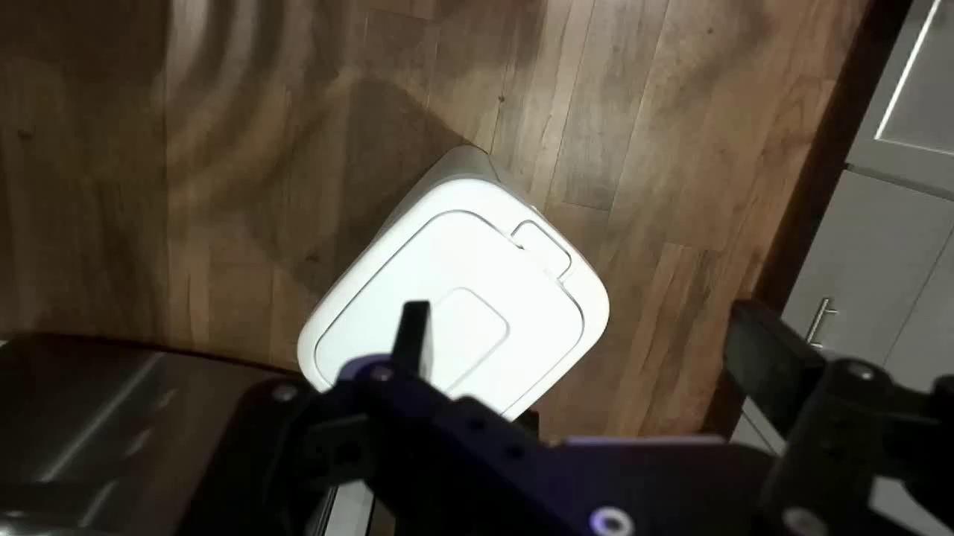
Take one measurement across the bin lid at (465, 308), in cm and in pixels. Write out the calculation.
True size ≈ 29.8 cm
Edges: (358, 291), (583, 327)
Size in pixels = √((583 − 358)² + (327 − 291)²) = 228 px
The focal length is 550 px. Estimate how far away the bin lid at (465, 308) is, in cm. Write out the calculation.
Depth = focal length × true size / size in pixels = 550 × 29.8 / 228 = 71.9 cm
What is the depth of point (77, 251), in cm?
126.3
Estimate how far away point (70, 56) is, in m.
1.120
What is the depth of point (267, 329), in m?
1.351
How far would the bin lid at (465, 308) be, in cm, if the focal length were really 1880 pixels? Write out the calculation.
Depth = focal length × true size / size in pixels = 1880 × 29.8 / 228 = 245.7 cm
